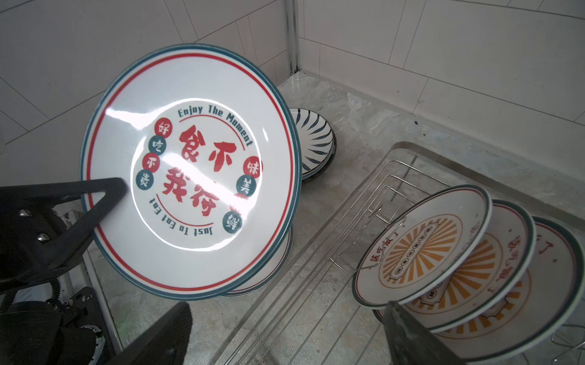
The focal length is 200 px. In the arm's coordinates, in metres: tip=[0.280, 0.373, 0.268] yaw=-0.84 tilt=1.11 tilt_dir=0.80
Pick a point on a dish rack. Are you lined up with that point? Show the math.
Dish rack: pixel (305, 322)
Where the gripper would land if lowered vertically: (307, 342)
Offset right in the picture ≈ -0.001 m
Offset up in the picture ≈ 0.023 m
Picture right, in the arm's axes = (cos(yaw), sin(yaw)) = (cos(-0.84), sin(-0.84)) = (0.667, -0.745)
Picture up, in the arm's axes = (-sin(yaw), cos(yaw)) = (0.745, 0.667)
Move = offset right × picture right + offset up × picture up = -0.001 × (0.667, -0.745) + 0.023 × (0.745, 0.667) = (0.016, 0.016) m
Goal = tip + move = (0.280, 0.373) + (0.016, 0.016) = (0.296, 0.389) m
Distance to move = √(0.016² + 0.016²) = 0.023 m
Lined up (within 0.02 m)? 0.023 ≥ 0.02, so no
